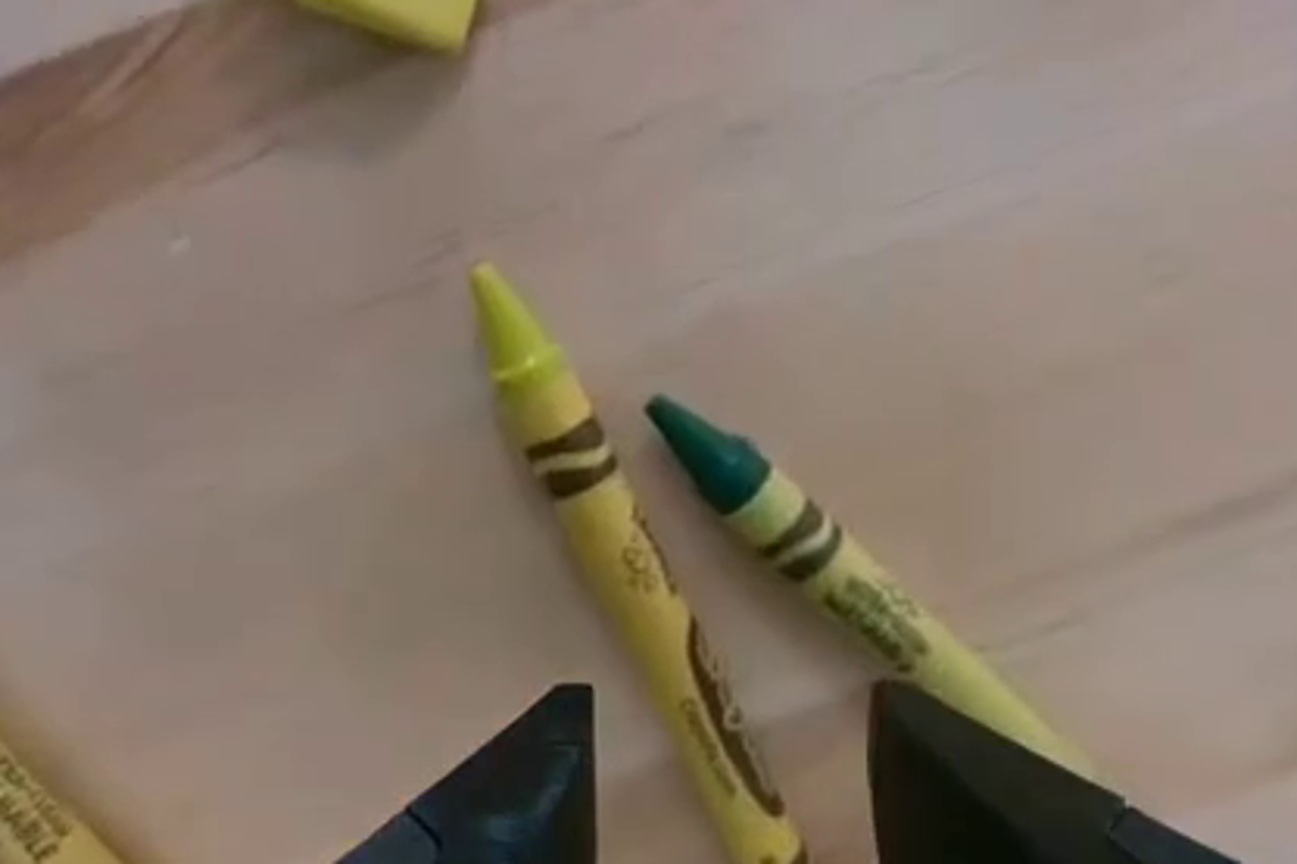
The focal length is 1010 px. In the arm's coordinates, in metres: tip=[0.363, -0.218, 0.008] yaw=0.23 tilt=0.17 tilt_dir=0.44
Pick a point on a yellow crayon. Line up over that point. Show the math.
Yellow crayon: pixel (659, 600)
Spot straight below the gripper: (721, 697)
Offset right in the image ≈ -0.007 m
Offset up in the image ≈ 0.012 m
Image right, in the arm's axes = (cos(yaw), sin(yaw)) = (cos(0.23), sin(0.23)) = (0.974, 0.228)
Image up, in the arm's axes = (-sin(yaw), cos(yaw)) = (-0.228, 0.974)
Move = offset right × image right + offset up × image up = -0.007 × (0.974, 0.228) + 0.012 × (-0.228, 0.974) = (-0.010, 0.010) m
Goal = tip + move = (0.363, -0.218) + (-0.010, 0.010) = (0.353, -0.208) m
Distance to move = √((-0.010)² + 0.010²) = 0.014 m
Lined up before moving (within 0.02 m)? 0.014 < 0.02, so yes
